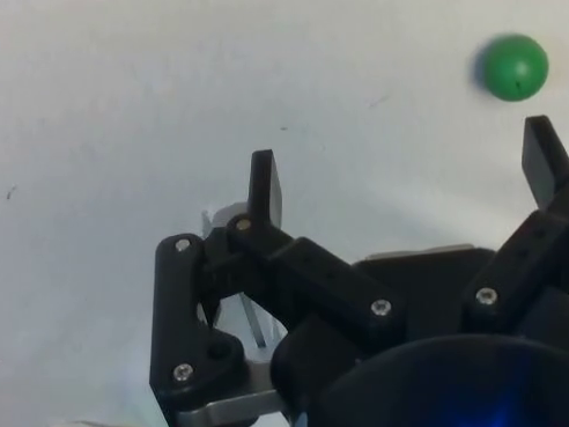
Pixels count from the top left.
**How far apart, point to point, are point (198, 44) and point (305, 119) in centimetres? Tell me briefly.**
As the crow flies, point (198, 44) to point (305, 119) is 9.5 centimeters.

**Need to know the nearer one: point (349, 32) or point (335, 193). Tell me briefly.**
Looking at point (349, 32) and point (335, 193), what sits nearer the lens is point (349, 32).

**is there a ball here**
yep

